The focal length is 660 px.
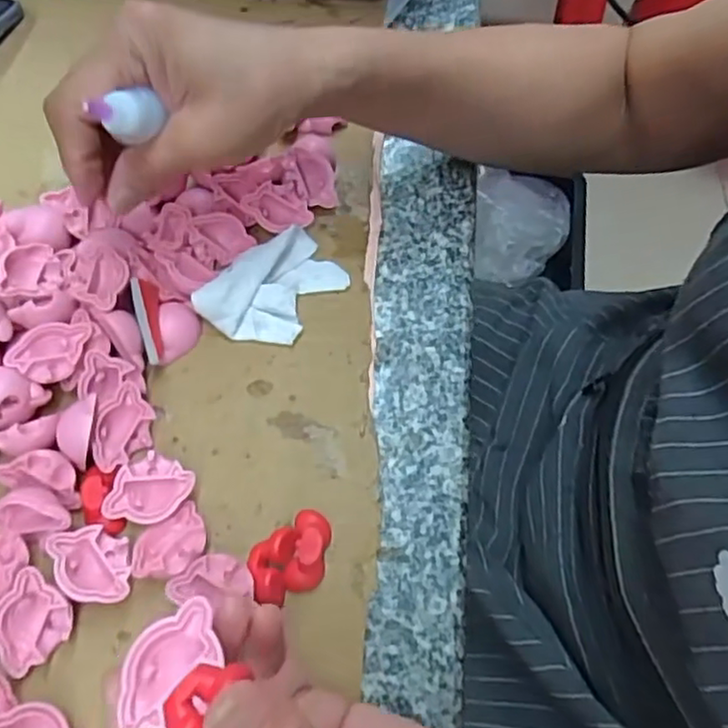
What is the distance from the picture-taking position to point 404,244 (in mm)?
362

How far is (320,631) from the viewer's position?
278 millimetres

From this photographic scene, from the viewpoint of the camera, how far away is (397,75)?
0.29 metres

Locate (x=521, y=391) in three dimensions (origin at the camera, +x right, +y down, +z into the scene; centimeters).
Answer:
(10.5, 1.6, 45.8)

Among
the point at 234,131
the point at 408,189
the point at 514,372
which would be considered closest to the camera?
the point at 234,131

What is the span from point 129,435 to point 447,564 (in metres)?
0.15

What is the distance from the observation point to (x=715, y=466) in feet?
0.83

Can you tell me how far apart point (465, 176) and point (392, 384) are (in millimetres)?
143

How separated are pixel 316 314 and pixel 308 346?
0.02m

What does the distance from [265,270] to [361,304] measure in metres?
0.05

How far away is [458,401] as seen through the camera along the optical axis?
1.058ft

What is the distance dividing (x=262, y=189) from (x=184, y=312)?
81mm

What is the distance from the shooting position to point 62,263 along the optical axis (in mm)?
319

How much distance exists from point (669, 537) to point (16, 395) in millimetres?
273

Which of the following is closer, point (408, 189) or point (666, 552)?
point (666, 552)

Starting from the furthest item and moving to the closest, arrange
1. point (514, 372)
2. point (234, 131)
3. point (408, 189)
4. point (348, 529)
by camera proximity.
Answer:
point (514, 372) > point (408, 189) > point (348, 529) > point (234, 131)

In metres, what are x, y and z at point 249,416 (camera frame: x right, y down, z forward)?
(-0.055, 0.023, 0.314)

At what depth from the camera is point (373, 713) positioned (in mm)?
248

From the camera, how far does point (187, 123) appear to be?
0.824 ft

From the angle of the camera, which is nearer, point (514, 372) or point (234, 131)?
point (234, 131)

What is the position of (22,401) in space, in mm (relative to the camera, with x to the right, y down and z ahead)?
(-154, 16, 291)

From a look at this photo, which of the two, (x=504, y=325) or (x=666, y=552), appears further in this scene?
(x=504, y=325)

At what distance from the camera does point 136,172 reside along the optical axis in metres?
0.27
